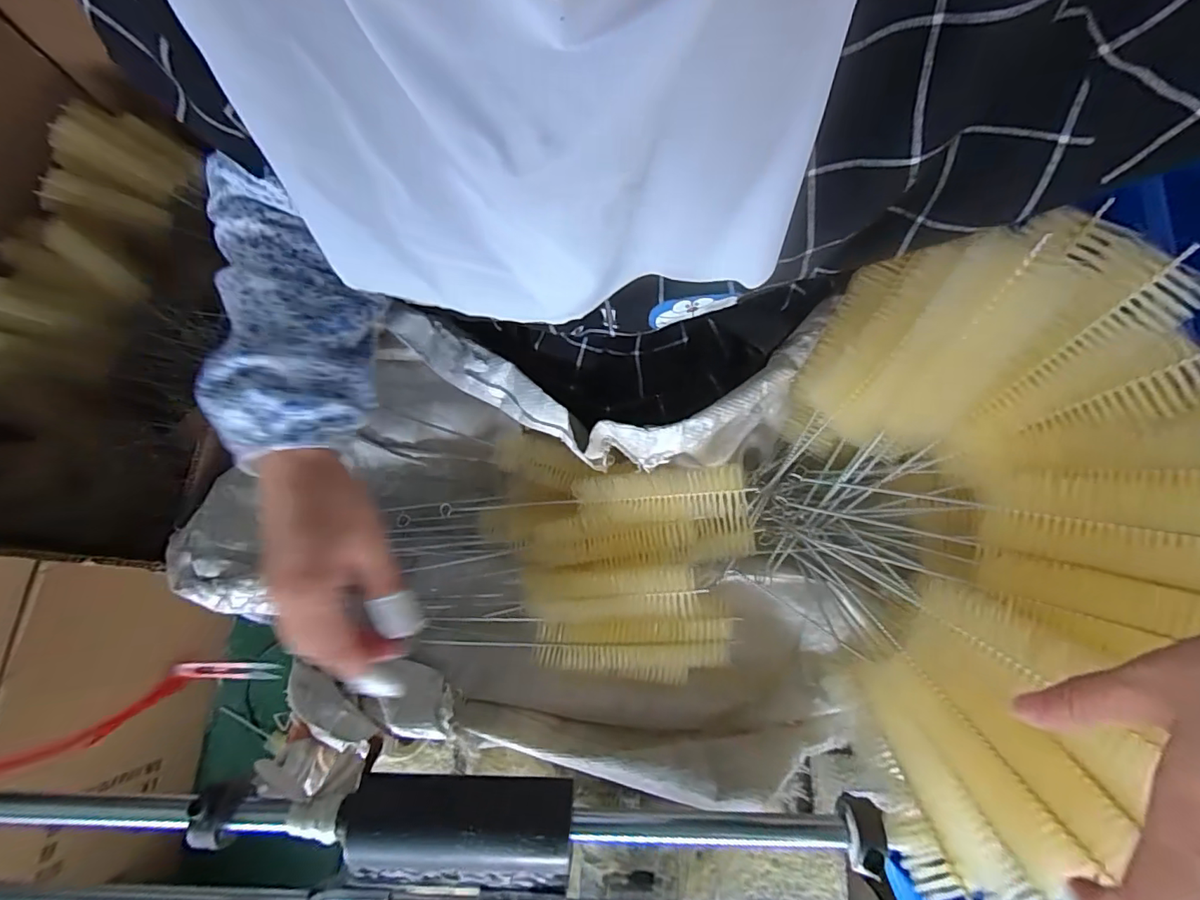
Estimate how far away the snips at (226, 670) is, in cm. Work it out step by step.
Endpoints: (171, 670), (280, 670)
Real size ≈ 12.7 cm
Apparent size = 280 − 171 = 109 px
Focal length ≈ 530 px
Distance = focal length × real size / apparent size = 530 × 12.7 / 109 = 61.8 cm
